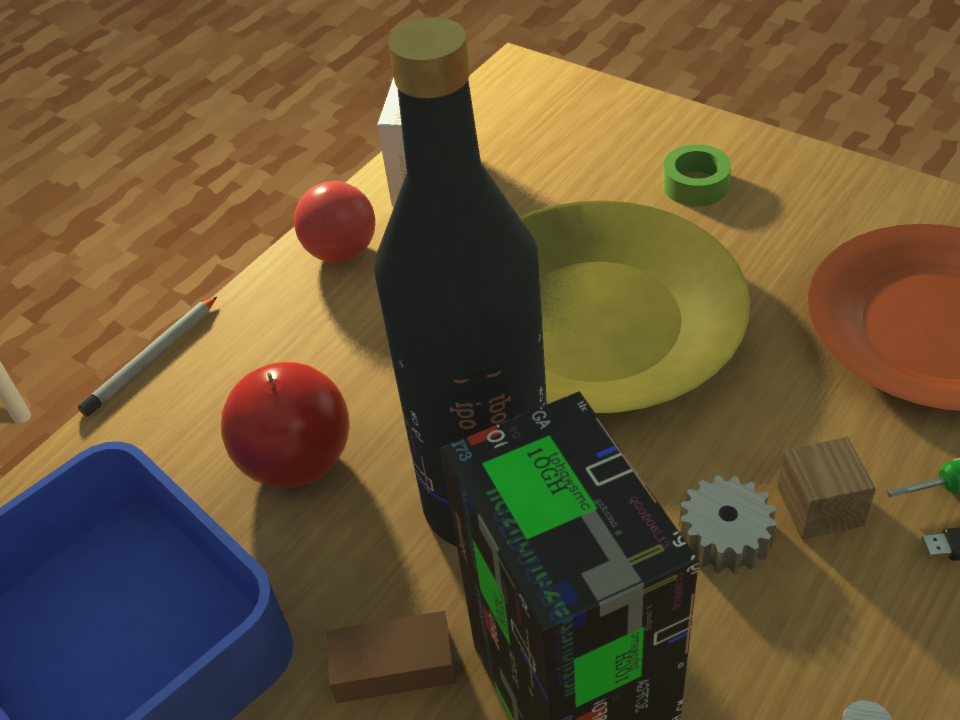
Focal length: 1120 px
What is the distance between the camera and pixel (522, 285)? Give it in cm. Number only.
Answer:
49.8
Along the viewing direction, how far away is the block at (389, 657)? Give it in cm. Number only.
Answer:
56.5
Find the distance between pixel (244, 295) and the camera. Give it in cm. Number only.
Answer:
78.5
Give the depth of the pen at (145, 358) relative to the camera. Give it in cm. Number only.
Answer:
73.9
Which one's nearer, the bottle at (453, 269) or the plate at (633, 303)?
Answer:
bottle
